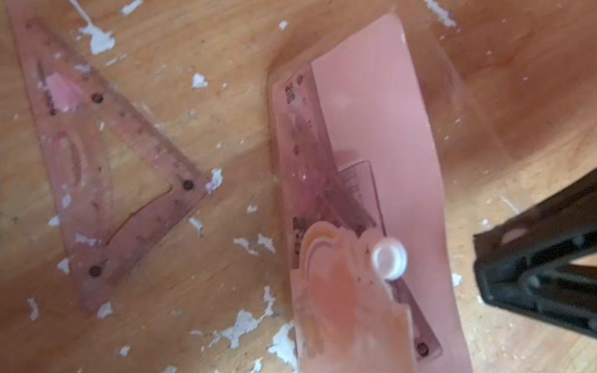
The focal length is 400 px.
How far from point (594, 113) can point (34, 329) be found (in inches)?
12.18

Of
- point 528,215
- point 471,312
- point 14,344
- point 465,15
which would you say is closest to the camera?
point 528,215

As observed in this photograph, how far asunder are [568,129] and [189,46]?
0.220 metres

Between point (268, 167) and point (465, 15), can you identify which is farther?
point (465, 15)

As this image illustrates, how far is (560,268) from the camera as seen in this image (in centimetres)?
11.3

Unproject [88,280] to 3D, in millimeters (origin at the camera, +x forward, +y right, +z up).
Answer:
(175, -81, -35)

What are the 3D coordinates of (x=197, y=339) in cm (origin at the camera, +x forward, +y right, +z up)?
(17.6, -4.0, -6.0)

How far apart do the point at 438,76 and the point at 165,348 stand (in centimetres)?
18.5

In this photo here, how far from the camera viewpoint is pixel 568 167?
8.70 inches

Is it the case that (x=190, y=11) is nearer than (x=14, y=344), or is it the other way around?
(x=14, y=344)

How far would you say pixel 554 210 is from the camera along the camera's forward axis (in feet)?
0.362

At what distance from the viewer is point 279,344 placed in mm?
180

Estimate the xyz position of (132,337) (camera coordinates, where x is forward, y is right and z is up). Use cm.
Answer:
(17.3, -6.5, -5.7)

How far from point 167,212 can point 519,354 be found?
186mm

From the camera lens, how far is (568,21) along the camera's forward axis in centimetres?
24.1

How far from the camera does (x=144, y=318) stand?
0.175 metres

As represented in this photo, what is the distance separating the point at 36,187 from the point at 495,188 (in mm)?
216

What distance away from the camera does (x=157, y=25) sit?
19.9 centimetres

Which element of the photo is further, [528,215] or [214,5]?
[214,5]

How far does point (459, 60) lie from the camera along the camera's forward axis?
0.730 feet

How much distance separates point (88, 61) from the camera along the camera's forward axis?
0.627 feet

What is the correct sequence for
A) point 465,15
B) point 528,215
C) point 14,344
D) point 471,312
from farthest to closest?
point 465,15 → point 471,312 → point 14,344 → point 528,215

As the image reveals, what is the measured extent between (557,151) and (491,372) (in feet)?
0.418
